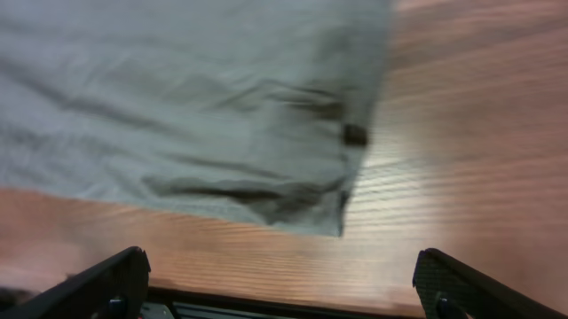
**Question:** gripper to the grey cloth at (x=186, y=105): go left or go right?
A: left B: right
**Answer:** A

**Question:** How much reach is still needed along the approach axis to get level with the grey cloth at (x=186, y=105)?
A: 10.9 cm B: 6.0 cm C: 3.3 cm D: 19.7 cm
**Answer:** D

